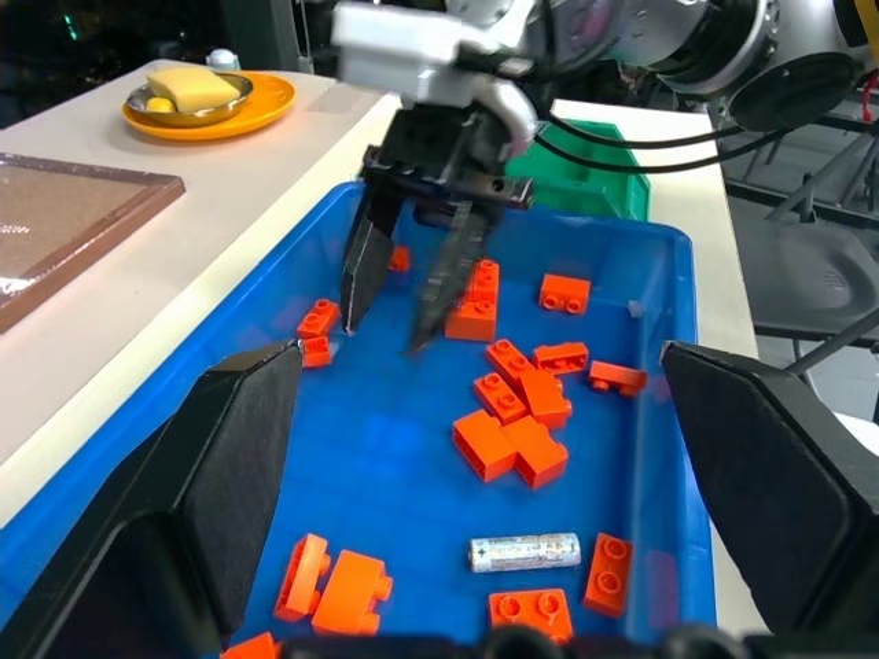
the battery at (525, 551) width estimate: 14mm.
the battery at (525, 551) major axis length: 47mm.
